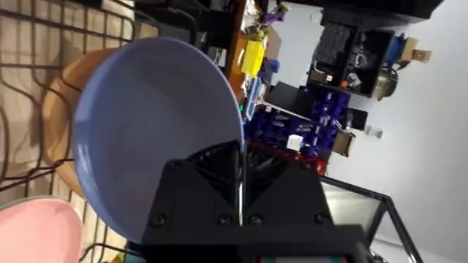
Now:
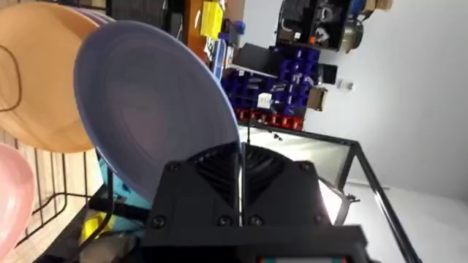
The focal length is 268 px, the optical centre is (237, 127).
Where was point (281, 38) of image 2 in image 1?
[313, 79]
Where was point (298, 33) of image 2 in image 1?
[330, 76]
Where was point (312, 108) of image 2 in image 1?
[338, 153]
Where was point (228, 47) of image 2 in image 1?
[262, 84]
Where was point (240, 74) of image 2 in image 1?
[267, 110]
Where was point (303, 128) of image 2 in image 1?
[327, 174]
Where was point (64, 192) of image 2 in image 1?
[103, 244]
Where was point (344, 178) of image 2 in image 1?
[372, 233]
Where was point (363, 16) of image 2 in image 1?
[398, 65]
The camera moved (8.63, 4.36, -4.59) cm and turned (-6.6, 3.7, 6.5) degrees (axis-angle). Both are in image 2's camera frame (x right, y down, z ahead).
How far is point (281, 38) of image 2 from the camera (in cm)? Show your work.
Match in image 1: (313, 79)
Lens distortion: small
Corrected for the turn = (313, 79) rotated by (6.6, -3.7, -6.5) degrees = (289, 40)
Parallax in x = 289 - 281 = 8 px, too small to triangulate
Estimated depth ≈ 354.3 cm
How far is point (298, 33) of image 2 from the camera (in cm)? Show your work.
Match in image 1: (330, 76)
Lens distortion: small
Corrected for the turn = (330, 76) rotated by (6.6, -3.7, -6.5) degrees = (305, 35)
Parallax in x = 305 - 298 = 7 px, too small to triangulate
Estimated depth ≈ 350.3 cm
